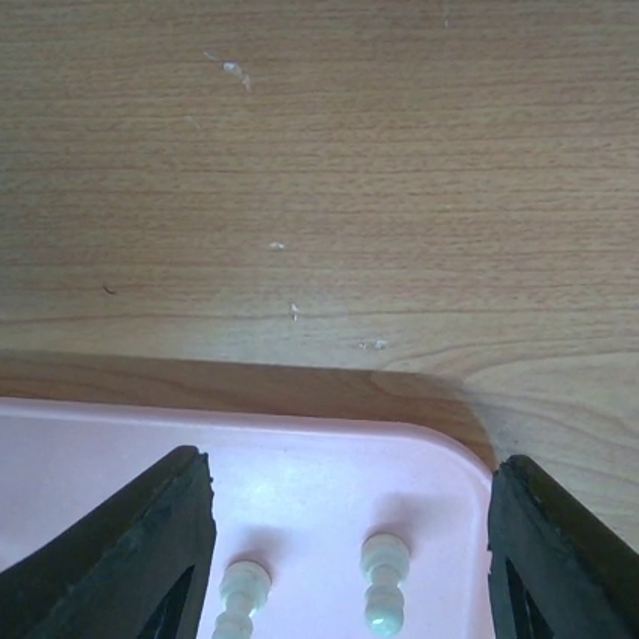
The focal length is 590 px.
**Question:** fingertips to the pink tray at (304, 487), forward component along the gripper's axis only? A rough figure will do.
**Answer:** 6 cm

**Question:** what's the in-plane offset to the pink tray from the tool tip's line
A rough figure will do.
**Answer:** left 2 cm, down 6 cm

